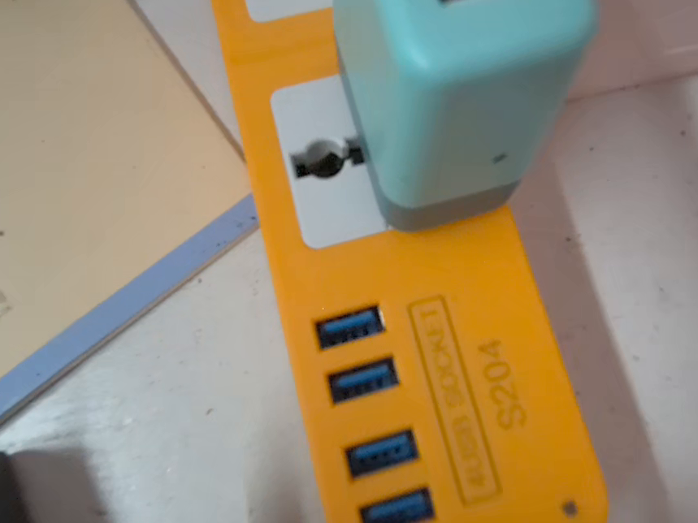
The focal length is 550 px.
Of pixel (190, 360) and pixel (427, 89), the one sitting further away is pixel (190, 360).
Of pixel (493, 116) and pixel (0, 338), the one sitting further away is pixel (0, 338).
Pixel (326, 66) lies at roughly 5 inches from the camera.
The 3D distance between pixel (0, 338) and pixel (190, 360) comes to 2 inches.
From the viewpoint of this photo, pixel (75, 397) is 5 inches away.
